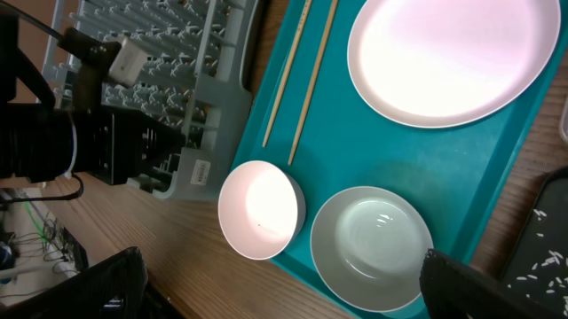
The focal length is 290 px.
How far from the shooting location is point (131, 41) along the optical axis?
0.261 m

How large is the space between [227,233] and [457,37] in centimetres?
34.8

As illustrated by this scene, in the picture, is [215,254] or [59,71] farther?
[59,71]

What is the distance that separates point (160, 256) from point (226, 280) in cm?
15.6

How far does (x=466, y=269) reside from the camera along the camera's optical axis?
7.5 centimetres

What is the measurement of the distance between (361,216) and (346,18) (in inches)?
9.88

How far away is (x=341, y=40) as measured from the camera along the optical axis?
37.0 cm

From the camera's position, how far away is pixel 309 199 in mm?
370

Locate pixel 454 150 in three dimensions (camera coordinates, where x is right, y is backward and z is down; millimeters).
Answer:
(177, -292, -8)

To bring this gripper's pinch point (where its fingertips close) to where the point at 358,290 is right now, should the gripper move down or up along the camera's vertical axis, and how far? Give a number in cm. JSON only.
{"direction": "down", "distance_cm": 10.4}

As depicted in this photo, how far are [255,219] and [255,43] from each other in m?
0.263

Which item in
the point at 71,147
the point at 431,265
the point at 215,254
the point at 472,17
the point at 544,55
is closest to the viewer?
the point at 431,265

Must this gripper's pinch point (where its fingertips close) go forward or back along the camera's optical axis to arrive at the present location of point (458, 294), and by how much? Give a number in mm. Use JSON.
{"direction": "back", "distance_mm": 19}

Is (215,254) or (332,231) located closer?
(332,231)

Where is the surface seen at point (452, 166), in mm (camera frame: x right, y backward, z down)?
(174, -292, 8)

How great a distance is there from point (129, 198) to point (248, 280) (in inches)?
12.55

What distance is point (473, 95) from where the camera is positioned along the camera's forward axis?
28.7 centimetres

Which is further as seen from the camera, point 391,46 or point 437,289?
point 391,46

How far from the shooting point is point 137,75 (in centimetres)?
27.1

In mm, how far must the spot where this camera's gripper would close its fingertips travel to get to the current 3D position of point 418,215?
218

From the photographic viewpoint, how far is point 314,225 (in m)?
0.313

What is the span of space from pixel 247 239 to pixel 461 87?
30.6cm

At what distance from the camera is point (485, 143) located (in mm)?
280

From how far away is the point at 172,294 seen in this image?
0.481m

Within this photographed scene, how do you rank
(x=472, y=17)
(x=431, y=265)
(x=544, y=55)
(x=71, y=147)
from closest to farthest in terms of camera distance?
1. (x=431, y=265)
2. (x=71, y=147)
3. (x=544, y=55)
4. (x=472, y=17)

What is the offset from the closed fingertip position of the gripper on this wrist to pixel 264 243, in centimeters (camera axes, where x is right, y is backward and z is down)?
(-2.3, -28.4, 7.7)

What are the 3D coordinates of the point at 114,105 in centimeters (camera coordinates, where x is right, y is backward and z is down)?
(-32.8, -56.4, -10.5)
